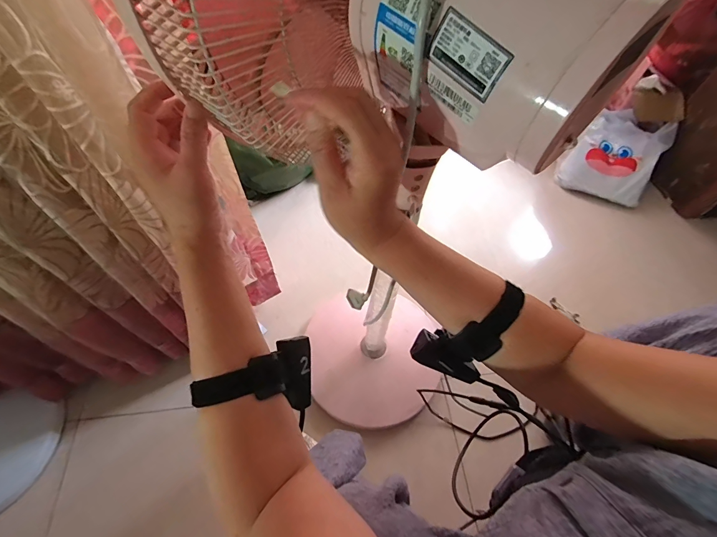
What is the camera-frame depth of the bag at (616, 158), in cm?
121.7
